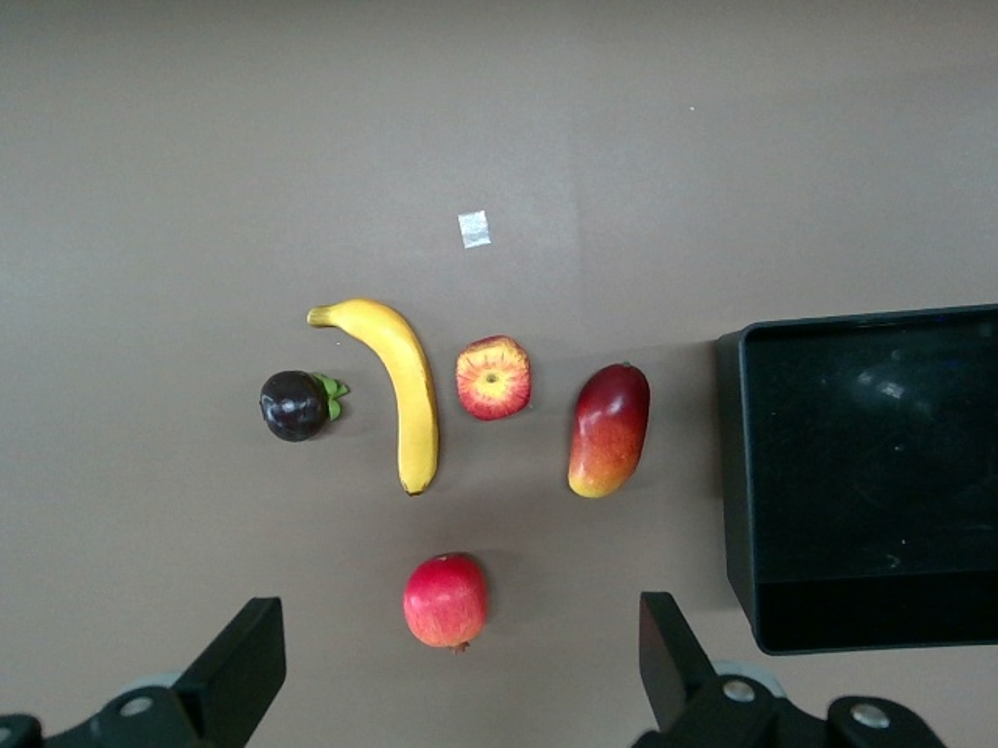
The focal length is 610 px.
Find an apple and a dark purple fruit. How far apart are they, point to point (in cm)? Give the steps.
Apple: pixel (493, 365), depth ~ 49.5 cm
Dark purple fruit: pixel (300, 404), depth ~ 51.1 cm
Offset across the image ~ 16.7 cm
Depth offset = 51.1 - 49.5 = 1.6 cm
Distance = sqrt(offset across the image**2 + depth offset**2) = sqrt(16.7**2 + 1.6**2) = 16.8 cm
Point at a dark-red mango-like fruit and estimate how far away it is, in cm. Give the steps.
Position in the image: (615, 398)
Edges: (601, 496), (618, 363)
Size in the image = sqrt((618 - 601)**2 + (496 - 363)**2) = 134 px
Physical size ~ 11.6 cm
Distance = focal length * physical size / size in the image = 610 * 11.6 / 134 = 52.8 cm
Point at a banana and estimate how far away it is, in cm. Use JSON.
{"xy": [365, 320], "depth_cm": 52.1}
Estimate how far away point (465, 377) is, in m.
0.497
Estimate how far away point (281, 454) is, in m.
0.569
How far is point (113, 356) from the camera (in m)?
0.557
